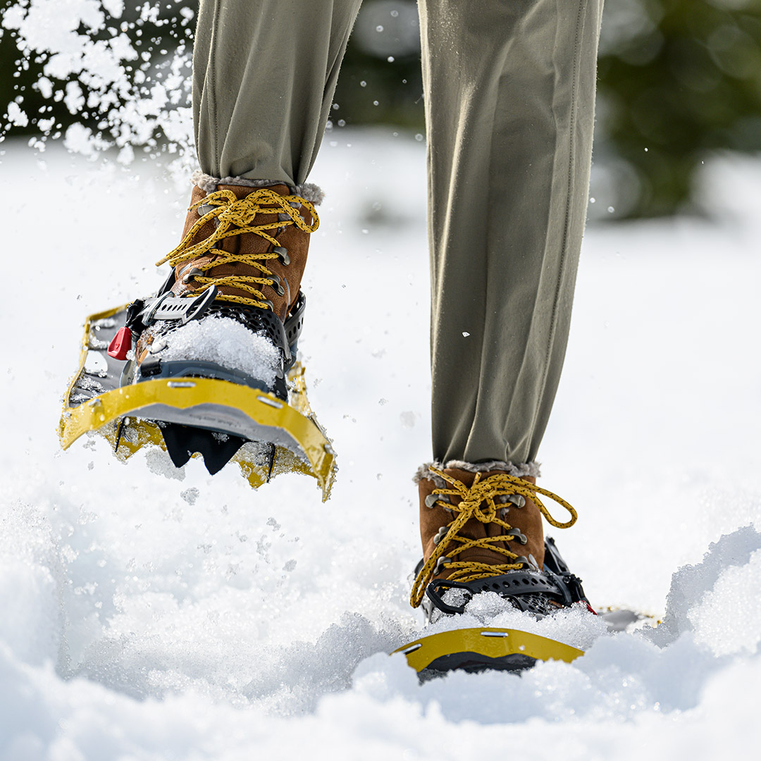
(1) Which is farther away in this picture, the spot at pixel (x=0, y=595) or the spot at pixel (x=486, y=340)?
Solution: the spot at pixel (x=486, y=340)
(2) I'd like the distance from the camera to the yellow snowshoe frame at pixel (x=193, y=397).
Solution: 0.933 metres
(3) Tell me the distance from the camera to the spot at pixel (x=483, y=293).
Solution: 1.085 metres
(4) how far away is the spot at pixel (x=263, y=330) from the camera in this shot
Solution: 0.996 metres
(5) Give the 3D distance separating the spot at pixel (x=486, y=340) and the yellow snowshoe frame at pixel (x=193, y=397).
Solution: 0.272 metres
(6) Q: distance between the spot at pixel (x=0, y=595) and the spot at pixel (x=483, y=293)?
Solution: 0.461 metres
